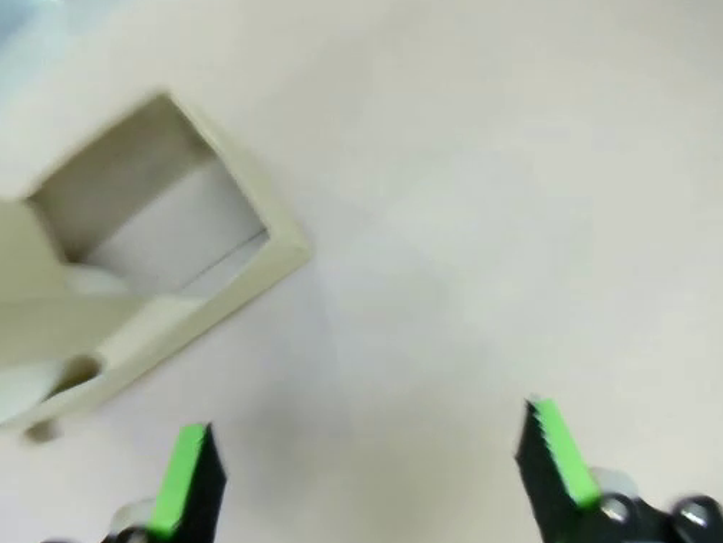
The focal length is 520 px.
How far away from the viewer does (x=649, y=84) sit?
279mm

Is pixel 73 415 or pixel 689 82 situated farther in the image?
pixel 73 415

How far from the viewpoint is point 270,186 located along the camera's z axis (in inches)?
11.77

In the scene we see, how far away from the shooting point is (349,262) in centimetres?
29.1

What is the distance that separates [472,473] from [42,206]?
0.896ft

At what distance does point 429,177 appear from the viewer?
0.290 metres

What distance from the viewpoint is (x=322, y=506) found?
0.929ft

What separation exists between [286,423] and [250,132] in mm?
173

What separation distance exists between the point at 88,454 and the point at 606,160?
0.378 m

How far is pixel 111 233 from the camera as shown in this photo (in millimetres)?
305

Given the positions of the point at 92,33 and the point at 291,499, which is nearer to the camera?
the point at 291,499

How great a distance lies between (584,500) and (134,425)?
11.23 inches

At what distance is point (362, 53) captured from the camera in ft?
0.981

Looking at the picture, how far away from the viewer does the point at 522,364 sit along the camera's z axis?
0.277 m

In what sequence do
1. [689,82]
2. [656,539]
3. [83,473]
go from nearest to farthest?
[656,539]
[689,82]
[83,473]

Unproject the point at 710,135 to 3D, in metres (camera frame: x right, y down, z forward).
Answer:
(0.223, -0.089, 0.273)

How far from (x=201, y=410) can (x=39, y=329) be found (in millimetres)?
156

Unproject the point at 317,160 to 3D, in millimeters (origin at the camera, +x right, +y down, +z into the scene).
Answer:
(-25, -65, 297)

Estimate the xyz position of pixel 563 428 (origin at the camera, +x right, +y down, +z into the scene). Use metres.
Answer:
(0.048, 0.037, 0.114)

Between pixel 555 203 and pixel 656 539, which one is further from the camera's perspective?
pixel 555 203

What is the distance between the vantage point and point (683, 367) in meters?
0.266

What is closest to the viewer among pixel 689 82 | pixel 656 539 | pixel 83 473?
pixel 656 539

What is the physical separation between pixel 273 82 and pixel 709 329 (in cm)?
30.7
